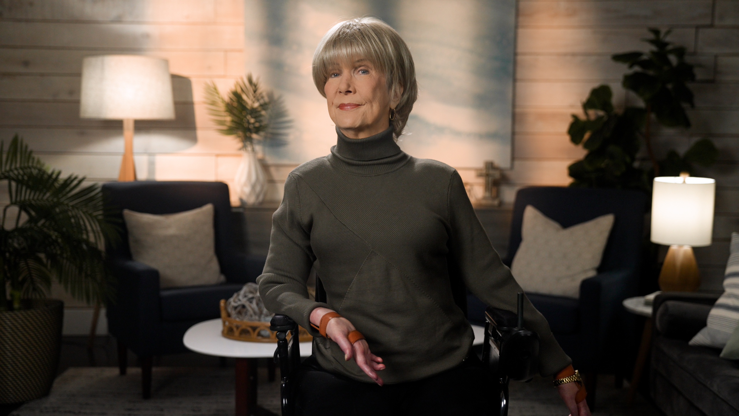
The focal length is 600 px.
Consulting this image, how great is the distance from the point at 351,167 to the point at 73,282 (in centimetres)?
179

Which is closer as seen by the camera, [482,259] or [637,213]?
[482,259]

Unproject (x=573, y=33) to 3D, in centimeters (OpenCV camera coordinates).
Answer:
(119, -102, 350)

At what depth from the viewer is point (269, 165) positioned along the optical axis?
357cm

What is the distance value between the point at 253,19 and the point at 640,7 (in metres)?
2.25

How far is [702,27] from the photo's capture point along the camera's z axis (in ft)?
11.4

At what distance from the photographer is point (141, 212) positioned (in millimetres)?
3012

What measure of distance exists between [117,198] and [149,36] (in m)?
1.10

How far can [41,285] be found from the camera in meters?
3.28

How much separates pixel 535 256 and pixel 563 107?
1.14 metres

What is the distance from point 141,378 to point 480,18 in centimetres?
263

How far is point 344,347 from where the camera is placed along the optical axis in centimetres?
93

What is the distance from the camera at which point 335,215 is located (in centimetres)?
112

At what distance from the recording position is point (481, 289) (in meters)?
1.15

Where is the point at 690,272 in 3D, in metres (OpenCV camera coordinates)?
(1.37, 0.27, 2.57)

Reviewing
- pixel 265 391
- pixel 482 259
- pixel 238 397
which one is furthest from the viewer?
pixel 265 391

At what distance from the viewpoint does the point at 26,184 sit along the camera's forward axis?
245 cm

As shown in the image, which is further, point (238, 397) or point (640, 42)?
point (640, 42)

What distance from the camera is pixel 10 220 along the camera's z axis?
3586 millimetres

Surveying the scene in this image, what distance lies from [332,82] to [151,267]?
1.75 m

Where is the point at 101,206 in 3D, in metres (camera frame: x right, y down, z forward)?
(-1.20, -0.01, 2.69)

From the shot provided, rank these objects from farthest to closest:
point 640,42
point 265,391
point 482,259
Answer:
point 640,42, point 265,391, point 482,259

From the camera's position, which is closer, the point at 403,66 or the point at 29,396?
the point at 403,66
